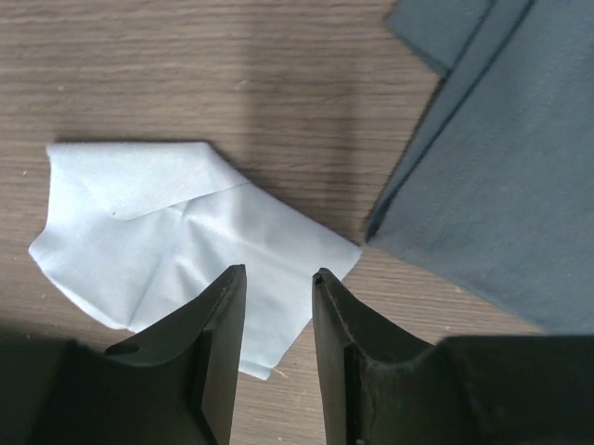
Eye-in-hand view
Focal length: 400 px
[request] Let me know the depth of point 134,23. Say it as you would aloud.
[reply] Five inches.
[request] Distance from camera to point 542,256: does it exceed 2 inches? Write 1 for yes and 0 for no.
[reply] 1
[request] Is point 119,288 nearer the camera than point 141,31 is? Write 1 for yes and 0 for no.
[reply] 0
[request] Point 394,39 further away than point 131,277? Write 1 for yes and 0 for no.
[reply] 0
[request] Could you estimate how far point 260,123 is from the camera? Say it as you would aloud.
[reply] Six inches.
